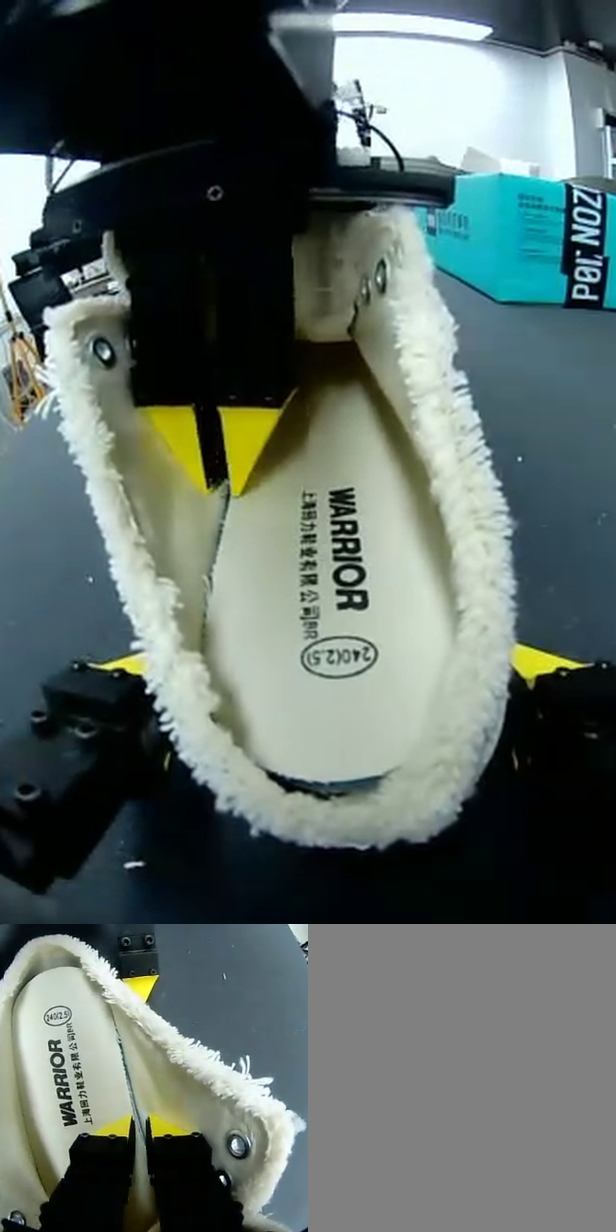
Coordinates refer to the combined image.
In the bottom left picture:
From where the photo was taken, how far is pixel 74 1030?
10.1 cm

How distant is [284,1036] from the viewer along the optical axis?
0.506 feet

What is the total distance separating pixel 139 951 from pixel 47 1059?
7.7cm

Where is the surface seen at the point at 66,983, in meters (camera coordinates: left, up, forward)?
(0.050, 0.052, 0.096)

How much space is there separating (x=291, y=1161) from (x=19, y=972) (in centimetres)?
27.5

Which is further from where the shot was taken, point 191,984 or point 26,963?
point 191,984

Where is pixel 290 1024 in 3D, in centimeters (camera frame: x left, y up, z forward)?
(-13.3, 4.5, 15.6)

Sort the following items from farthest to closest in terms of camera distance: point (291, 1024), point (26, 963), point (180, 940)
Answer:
point (291, 1024) > point (180, 940) > point (26, 963)

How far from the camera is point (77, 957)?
86 mm

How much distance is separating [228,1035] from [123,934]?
103 mm

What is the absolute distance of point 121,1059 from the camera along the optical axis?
10.6cm

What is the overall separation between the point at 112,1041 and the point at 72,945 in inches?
2.26

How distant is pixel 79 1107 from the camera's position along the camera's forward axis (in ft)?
0.345

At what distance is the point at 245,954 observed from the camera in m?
0.145

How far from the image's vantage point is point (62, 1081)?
102 millimetres

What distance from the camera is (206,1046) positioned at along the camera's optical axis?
0.140 metres

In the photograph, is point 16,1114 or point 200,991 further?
point 200,991
